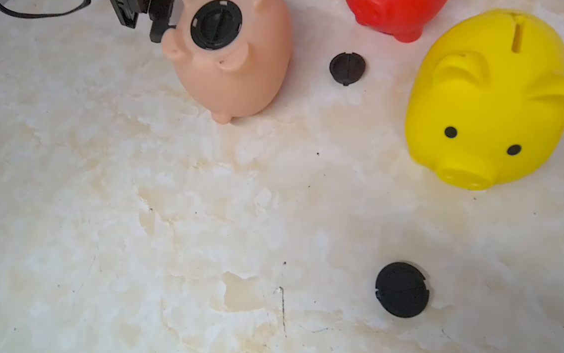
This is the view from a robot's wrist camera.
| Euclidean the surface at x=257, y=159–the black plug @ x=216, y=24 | 11.5 cm |
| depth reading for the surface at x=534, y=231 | 26.0 cm |
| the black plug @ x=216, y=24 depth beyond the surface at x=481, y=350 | 4.5 cm |
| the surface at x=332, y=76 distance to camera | 35.0 cm |
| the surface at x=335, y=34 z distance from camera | 38.0 cm |
